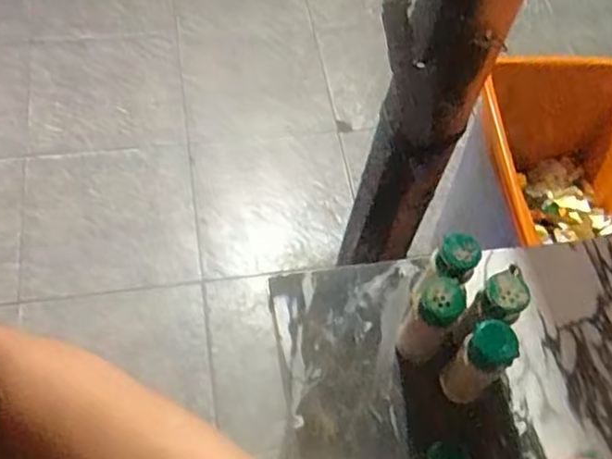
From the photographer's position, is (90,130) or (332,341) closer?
(332,341)

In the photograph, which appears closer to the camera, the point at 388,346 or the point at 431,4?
the point at 388,346

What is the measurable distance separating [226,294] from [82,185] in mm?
483

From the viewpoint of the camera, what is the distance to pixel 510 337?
1.630 ft

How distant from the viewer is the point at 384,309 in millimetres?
615

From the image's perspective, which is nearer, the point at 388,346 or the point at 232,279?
the point at 388,346

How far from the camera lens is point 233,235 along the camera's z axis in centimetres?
163.1

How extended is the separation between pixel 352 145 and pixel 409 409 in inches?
48.80

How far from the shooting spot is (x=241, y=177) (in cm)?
173.0

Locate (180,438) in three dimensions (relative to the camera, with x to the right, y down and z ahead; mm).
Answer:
(-60, 99, 314)

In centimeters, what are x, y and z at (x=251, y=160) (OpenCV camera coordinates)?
(-14.5, -18.3, 176.0)

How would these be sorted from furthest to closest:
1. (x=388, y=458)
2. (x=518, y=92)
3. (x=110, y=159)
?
(x=110, y=159) > (x=518, y=92) > (x=388, y=458)

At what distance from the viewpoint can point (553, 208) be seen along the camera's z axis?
48.45 inches

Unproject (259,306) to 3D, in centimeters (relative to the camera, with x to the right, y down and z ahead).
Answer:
(-10.7, 17.9, 153.3)

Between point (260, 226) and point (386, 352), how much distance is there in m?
1.073

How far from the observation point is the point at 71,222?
1.651 meters

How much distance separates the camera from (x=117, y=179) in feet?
5.565

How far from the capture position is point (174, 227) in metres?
1.660

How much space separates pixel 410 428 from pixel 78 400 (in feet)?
1.072

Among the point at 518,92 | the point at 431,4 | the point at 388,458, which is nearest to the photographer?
the point at 388,458

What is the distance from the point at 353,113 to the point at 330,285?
4.193ft

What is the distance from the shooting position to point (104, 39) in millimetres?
2022

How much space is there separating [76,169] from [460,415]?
1.375 m
